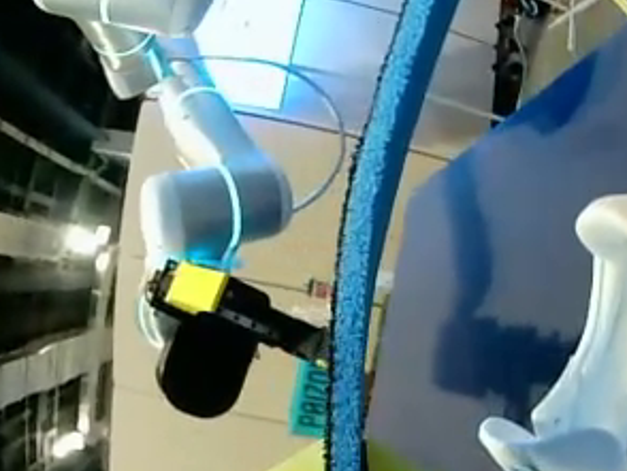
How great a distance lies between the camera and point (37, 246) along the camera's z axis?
16.038ft

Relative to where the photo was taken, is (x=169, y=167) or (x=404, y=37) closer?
(x=404, y=37)

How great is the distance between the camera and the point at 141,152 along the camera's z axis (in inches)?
84.31

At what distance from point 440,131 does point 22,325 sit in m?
5.35

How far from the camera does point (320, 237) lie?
7.349ft

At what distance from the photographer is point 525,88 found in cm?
210.2

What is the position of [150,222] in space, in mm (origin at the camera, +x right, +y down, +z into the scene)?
(-178, -16, 470)

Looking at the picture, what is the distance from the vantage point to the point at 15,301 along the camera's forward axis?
4.64 m

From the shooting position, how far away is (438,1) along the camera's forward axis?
0.07m

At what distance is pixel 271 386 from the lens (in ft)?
7.61

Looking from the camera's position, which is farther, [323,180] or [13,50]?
[13,50]

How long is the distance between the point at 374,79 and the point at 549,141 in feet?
6.45

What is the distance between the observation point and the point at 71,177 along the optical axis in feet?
17.32

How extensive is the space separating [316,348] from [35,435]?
671.7 centimetres

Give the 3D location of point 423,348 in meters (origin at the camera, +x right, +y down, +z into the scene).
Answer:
(0.183, 0.189, 0.724)

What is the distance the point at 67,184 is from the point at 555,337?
6012mm

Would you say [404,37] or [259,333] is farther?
[259,333]

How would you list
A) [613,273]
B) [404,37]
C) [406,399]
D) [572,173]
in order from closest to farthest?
1. [404,37]
2. [613,273]
3. [572,173]
4. [406,399]

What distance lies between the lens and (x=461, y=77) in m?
2.31

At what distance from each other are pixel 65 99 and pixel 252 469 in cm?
451.7

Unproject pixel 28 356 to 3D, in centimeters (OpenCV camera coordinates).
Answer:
(-369.8, 146.5, 481.2)

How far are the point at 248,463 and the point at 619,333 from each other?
99.10 inches

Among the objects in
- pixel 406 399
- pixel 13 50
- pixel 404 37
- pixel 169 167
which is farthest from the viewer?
pixel 13 50
